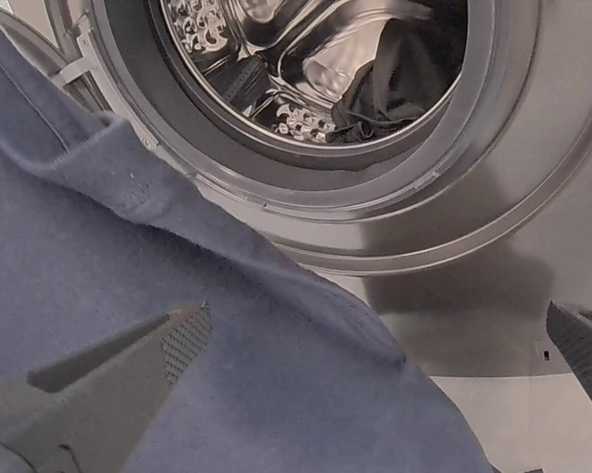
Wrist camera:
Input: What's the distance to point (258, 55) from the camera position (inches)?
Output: Around 21.4 inches
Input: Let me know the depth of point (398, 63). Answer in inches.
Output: Around 12.2 inches
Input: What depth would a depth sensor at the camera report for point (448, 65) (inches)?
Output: Around 12.0 inches
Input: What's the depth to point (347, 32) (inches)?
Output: Around 17.8 inches
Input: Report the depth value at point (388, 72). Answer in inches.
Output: Around 12.4 inches
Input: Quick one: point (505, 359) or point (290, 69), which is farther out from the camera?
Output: Point (290, 69)
